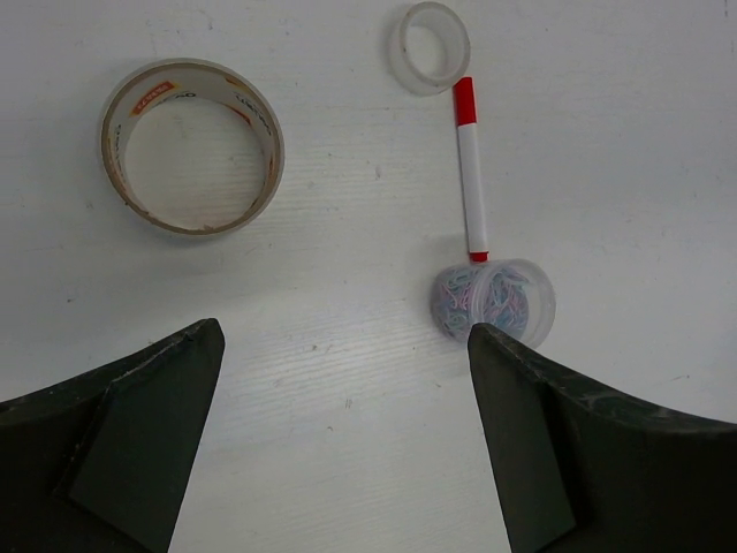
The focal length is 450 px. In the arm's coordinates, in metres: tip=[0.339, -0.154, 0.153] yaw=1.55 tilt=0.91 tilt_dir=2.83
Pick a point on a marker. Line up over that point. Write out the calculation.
Marker: at (475, 206)
Where the gripper would land: (275, 302)
Gap right in the image ≈ 0.135 m
Gap up in the image ≈ 0.064 m
Image right, in the arm's axes = (cos(yaw), sin(yaw)) = (cos(1.55), sin(1.55)) = (0.021, 1.000)
Image up, in the arm's axes = (-sin(yaw), cos(yaw)) = (-1.000, 0.021)
Move = gap right · image right + gap up · image up = 0.135 · (0.021, 1.000) + 0.064 · (-1.000, 0.021) = (-0.061, 0.136) m
New position = tip + move = (0.339, -0.154) + (-0.061, 0.136) = (0.278, -0.018) m
Length of the move = √((-0.061)² + 0.136²) = 0.149 m
Lined up to begin with (within 0.02 m)? 0.149 ≥ 0.02, so no
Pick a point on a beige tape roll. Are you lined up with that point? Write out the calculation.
Beige tape roll: at (157, 83)
Where the gripper would land: (275, 302)
Gap right in the image ≈ -0.064 m
Gap up in the image ≈ 0.111 m
Image right, in the arm's axes = (cos(yaw), sin(yaw)) = (cos(1.55), sin(1.55)) = (0.021, 1.000)
Image up, in the arm's axes = (-sin(yaw), cos(yaw)) = (-1.000, 0.021)
Move = gap right · image right + gap up · image up = -0.064 · (0.021, 1.000) + 0.111 · (-1.000, 0.021) = (-0.112, -0.062) m
New position = tip + move = (0.339, -0.154) + (-0.112, -0.062) = (0.227, -0.216) m
Length of the move = √((-0.112)² + (-0.062)²) = 0.128 m
Lined up (within 0.02 m)? 0.128 ≥ 0.02, so no
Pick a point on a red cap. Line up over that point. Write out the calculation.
Red cap: at (464, 89)
Where the gripper would land: (275, 302)
Gap right in the image ≈ 0.121 m
Gap up in the image ≈ 0.141 m
Image right, in the arm's axes = (cos(yaw), sin(yaw)) = (cos(1.55), sin(1.55)) = (0.021, 1.000)
Image up, in the arm's axes = (-sin(yaw), cos(yaw)) = (-1.000, 0.021)
Move = gap right · image right + gap up · image up = 0.121 · (0.021, 1.000) + 0.141 · (-1.000, 0.021) = (-0.138, 0.124) m
New position = tip + move = (0.339, -0.154) + (-0.138, 0.124) = (0.201, -0.030) m
Length of the move = √((-0.138)² + 0.124²) = 0.186 m
Lined up to begin with (within 0.02 m)? 0.186 ≥ 0.02, so no
